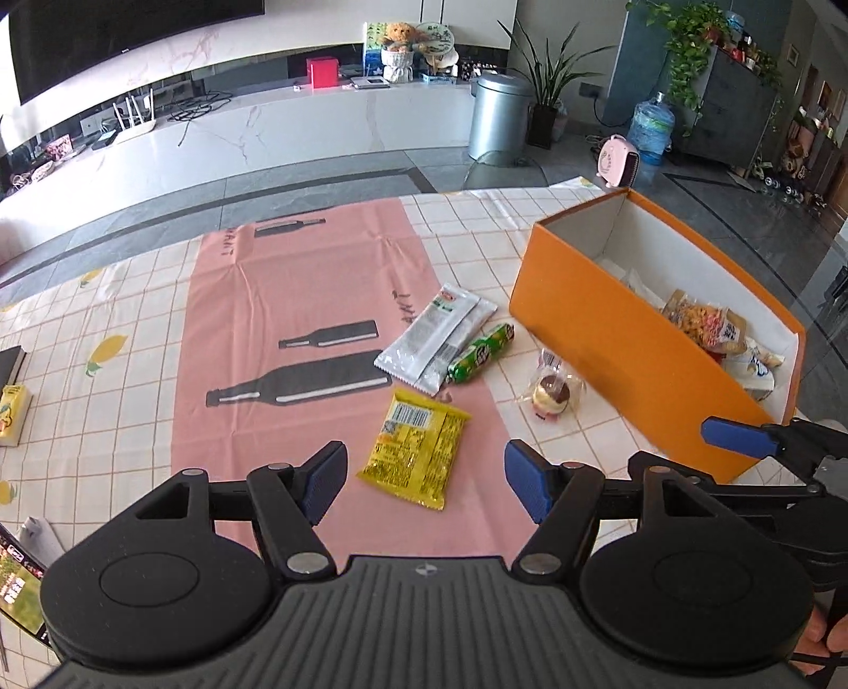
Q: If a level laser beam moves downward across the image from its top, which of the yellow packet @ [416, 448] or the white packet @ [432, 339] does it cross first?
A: The white packet.
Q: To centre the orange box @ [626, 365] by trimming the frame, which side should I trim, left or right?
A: Left.
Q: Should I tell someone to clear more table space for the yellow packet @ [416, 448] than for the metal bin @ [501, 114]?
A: No.
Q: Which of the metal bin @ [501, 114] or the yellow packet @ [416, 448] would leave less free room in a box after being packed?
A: The metal bin.
